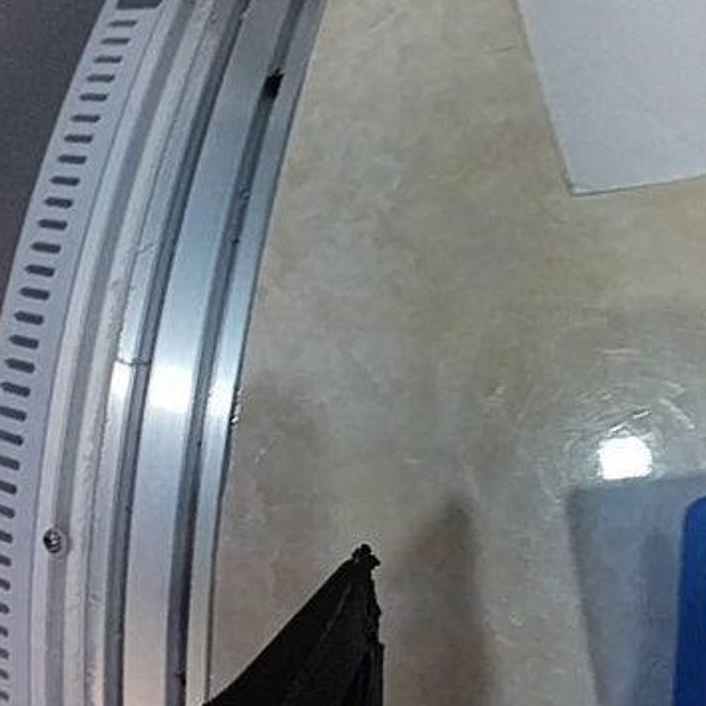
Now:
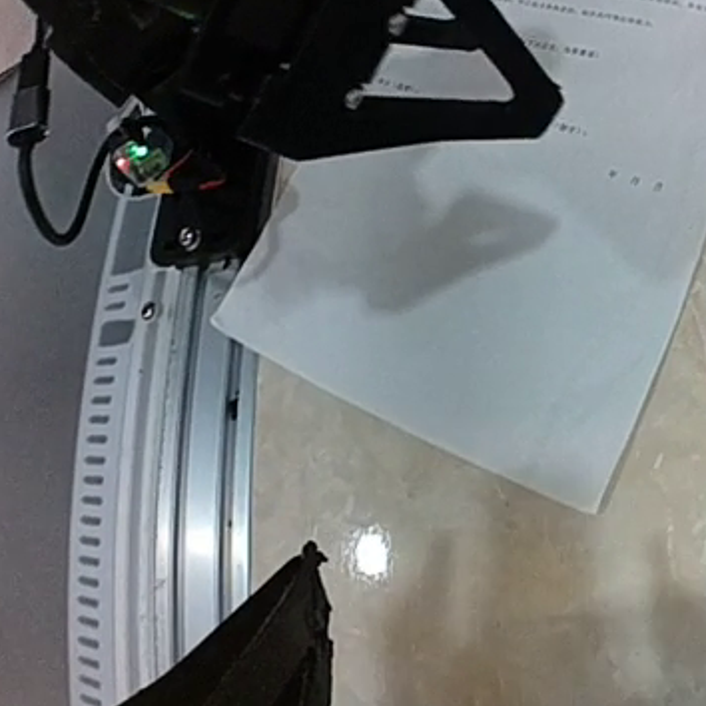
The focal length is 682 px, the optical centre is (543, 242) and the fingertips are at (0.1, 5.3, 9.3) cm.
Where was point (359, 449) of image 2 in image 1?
[415, 134]
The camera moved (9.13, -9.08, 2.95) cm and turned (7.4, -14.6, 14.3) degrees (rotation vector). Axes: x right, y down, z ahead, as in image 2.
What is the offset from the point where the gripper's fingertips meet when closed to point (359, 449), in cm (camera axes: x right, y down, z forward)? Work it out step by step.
In image 1: (415, 134)
Lens distortion: significant, but it mostly cancels in the depth
Corrected for the turn = (415, 134) rotated by (-7.4, 14.6, -14.3) degrees = (578, 236)
Parallax in x = 578 - 359 = 219 px
Pixels from centre = 578 - 543 = 35 px
Depth = (focal length * move right - pixels from centre * move ahead) / parallax = (682 * 9.13 - 35 * 2.95) / 219 = (6226.66 - 103.25) / 219 = 6123.41 / 219 = 28.0 cm
Right of the camera ~ -8.0 cm
Down from the camera ~ 9.0 cm
From the fingertips = (right, down, depth) - fingertips = (-8.0, 9.0, 28.0) - (0.1, 5.3, 9.3) = (-8.1, 3.7, 18.7) cm
Between the fingers? no
